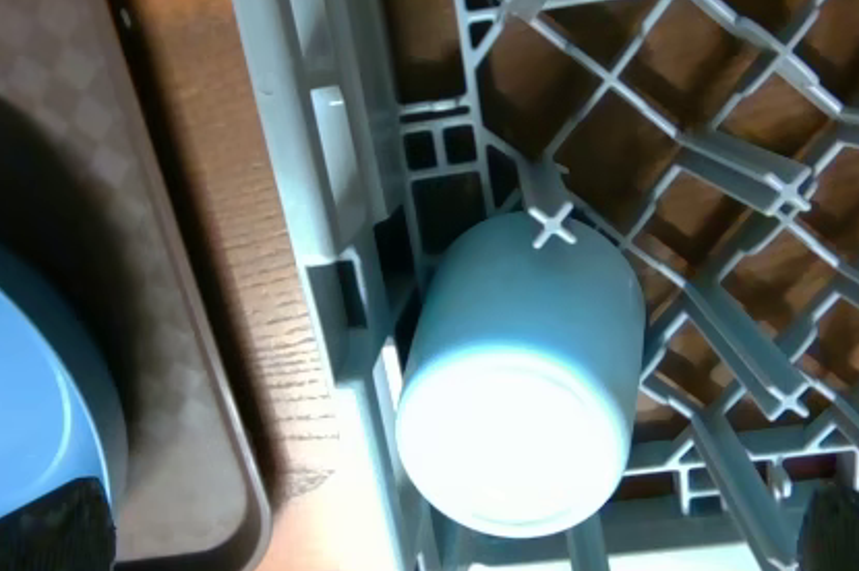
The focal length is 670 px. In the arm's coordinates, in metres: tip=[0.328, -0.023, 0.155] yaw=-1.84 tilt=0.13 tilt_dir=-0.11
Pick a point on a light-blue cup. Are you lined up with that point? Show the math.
Light-blue cup: pixel (524, 358)
Going straight down, the gripper lands at: (472, 367)
Gap right in the picture ≈ 0.012 m
Gap up in the picture ≈ 0.003 m
Picture right, in the arm's axes = (cos(yaw), sin(yaw)) = (cos(-1.84), sin(-1.84)) = (-0.266, -0.964)
Picture up, in the arm's axes = (-sin(yaw), cos(yaw)) = (0.964, -0.266)
Move = gap right · picture right + gap up · picture up = 0.012 · (-0.266, -0.964) + 0.003 · (0.964, -0.266) = (0.000, -0.012) m
Target = tip + move = (0.328, -0.023) + (0.000, -0.012) = (0.328, -0.035) m
Distance to move = √(0.000² + (-0.012)²) = 0.012 m
Lined up (within 0.02 m)? 0.012 < 0.02, so yes
